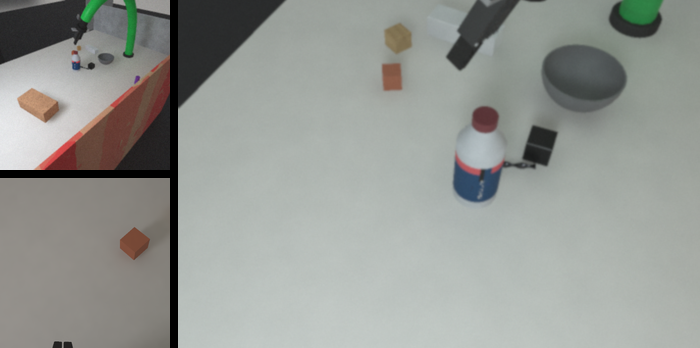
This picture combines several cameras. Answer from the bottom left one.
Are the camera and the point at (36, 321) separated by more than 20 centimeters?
yep

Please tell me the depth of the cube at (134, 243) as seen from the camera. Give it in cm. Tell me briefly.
The distance from the camera to the cube at (134, 243) is 33.5 centimeters.

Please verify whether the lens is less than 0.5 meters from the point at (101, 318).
yep

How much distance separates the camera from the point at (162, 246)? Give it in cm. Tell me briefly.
The z-distance from the camera to the point at (162, 246) is 35.9 centimeters.

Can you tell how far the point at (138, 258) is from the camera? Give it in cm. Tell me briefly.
Relative to the camera, the point at (138, 258) sits at a depth of 35.7 centimeters.

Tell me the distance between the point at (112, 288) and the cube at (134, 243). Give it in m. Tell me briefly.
Measured in 3D, the distance from the point at (112, 288) to the cube at (134, 243) is 0.074 meters.

